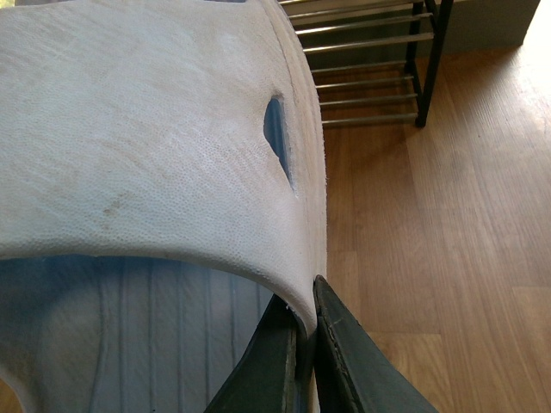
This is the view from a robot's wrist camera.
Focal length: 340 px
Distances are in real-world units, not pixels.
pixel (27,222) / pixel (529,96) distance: 874 mm
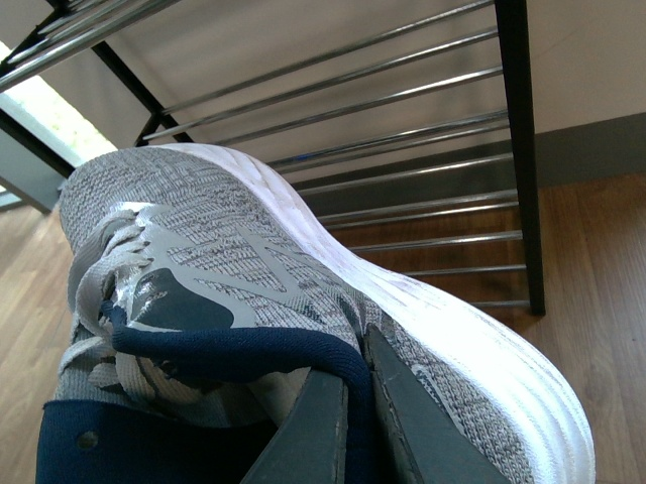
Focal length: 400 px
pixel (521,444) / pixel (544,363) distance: 37 mm
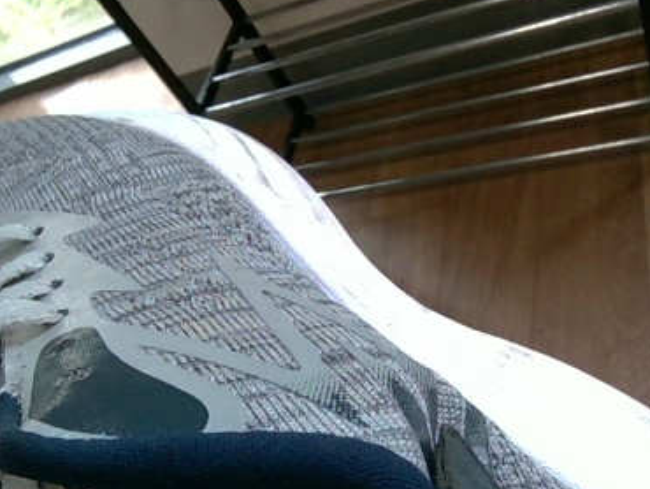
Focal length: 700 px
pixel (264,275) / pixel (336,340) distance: 34 mm
